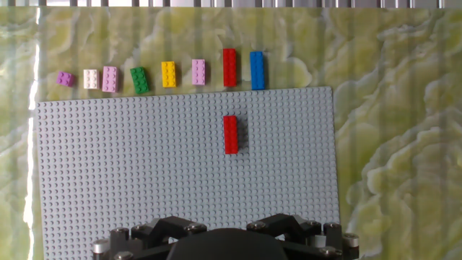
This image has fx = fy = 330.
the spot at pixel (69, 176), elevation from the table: 0.0 centimeters
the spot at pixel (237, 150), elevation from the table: 1.6 centimeters
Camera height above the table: 42.4 centimeters
